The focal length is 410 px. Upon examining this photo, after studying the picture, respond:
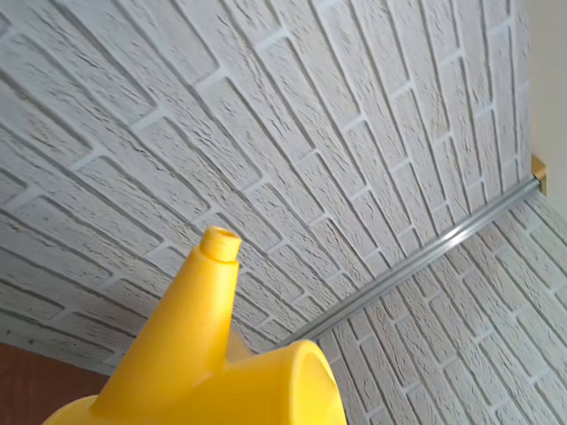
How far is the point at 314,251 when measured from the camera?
0.86 metres

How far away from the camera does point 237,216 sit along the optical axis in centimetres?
74.8

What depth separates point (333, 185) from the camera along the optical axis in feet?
2.48

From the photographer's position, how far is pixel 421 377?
0.81 m

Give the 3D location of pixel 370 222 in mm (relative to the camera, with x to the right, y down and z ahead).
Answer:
(182, 21, 843)

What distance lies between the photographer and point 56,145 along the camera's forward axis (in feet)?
1.99

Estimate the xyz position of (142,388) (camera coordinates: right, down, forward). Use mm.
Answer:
(-52, 65, 175)

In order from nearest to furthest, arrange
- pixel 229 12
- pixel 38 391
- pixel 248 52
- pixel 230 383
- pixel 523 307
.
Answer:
1. pixel 230 383
2. pixel 229 12
3. pixel 248 52
4. pixel 38 391
5. pixel 523 307

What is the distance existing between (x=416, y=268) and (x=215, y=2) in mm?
664

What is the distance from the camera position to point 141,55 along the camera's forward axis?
55.6 centimetres

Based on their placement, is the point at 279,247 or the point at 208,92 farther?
the point at 279,247

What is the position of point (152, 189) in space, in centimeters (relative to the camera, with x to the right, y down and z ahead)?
(-17.8, -2.8, 67.7)

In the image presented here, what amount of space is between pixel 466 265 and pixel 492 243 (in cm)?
7.8

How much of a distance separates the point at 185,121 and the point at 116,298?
34.3cm

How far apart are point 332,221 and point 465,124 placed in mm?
311

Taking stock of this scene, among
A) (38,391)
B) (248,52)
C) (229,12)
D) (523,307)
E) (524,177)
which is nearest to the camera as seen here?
(229,12)

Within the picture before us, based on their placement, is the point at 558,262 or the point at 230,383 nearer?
the point at 230,383

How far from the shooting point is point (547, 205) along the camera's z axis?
2.746ft

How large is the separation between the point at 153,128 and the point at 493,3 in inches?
20.54

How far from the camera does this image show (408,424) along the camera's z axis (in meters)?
0.78

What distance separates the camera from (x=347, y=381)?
89.9 cm

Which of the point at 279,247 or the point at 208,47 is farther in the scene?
the point at 279,247

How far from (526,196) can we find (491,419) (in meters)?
0.49
